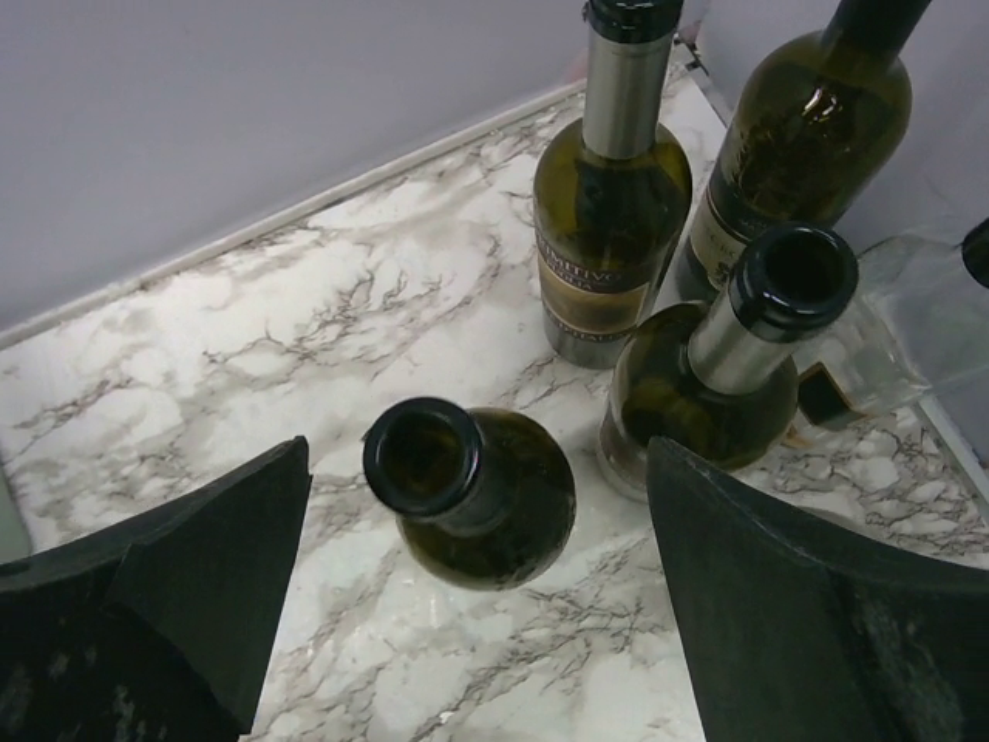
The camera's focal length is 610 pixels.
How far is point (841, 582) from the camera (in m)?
0.063
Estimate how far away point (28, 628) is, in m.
0.062
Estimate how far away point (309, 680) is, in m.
0.405
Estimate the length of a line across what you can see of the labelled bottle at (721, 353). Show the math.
Actual size ~ 6.3 cm
Edge pixels: (684, 303), (781, 435)
Size in the image = sqrt((781 - 684)**2 + (435 - 303)**2) = 164 px
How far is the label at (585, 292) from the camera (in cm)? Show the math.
Actual size ~ 5.9 cm
Edge pixels: (539, 278), (641, 310)
Size in the image = sqrt((641 - 539)**2 + (310 - 278)**2) = 107 px
Distance from the camera = focal length * actual size / size in the image = 610 * 5.9 / 107 = 33.6 cm
